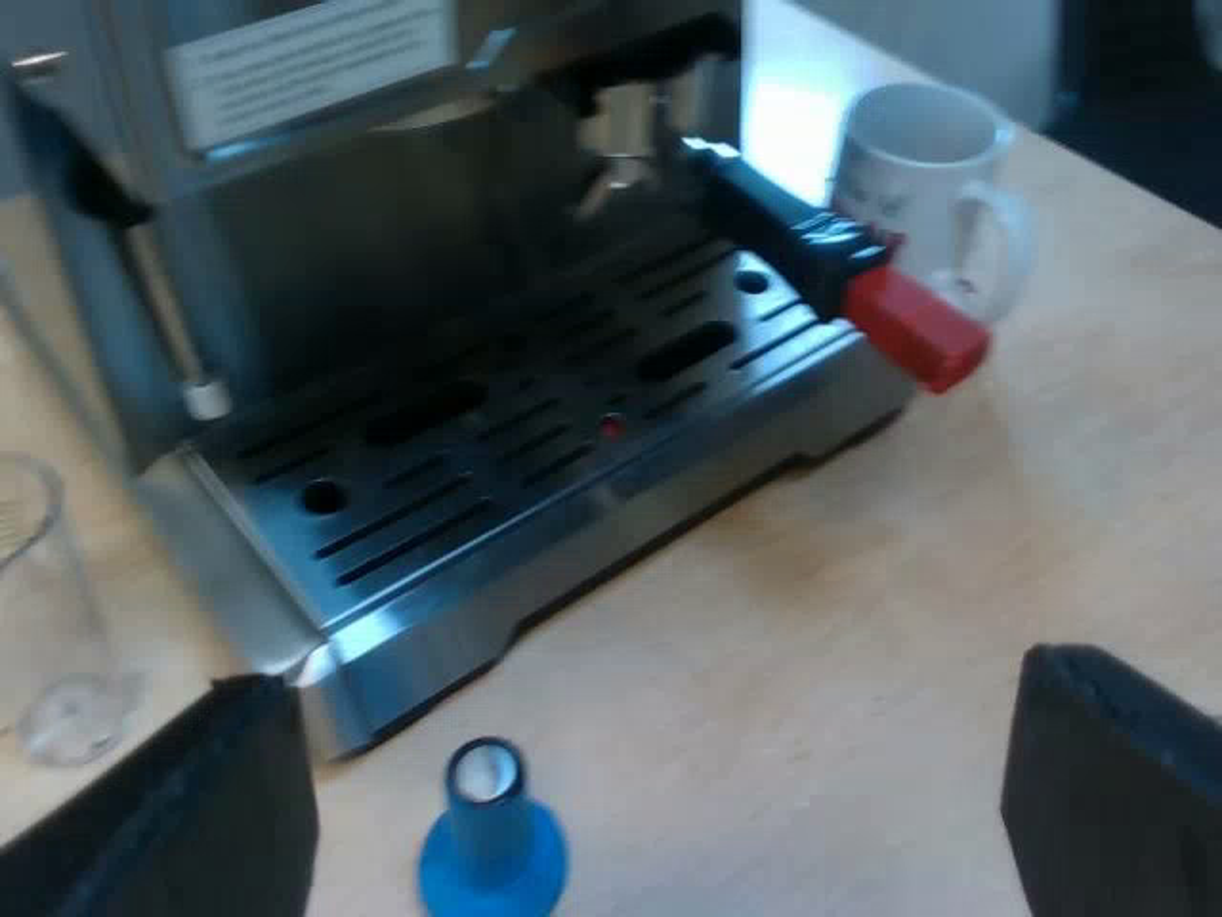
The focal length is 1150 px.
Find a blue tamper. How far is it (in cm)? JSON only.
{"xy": [493, 860], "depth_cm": 36.3}
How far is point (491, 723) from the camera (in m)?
0.441
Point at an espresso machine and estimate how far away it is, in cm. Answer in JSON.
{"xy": [443, 314], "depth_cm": 50.8}
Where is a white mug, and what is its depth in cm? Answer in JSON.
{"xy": [913, 190], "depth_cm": 55.2}
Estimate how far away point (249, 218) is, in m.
0.418
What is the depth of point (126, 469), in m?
0.452
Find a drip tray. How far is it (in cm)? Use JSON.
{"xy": [447, 491], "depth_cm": 44.5}
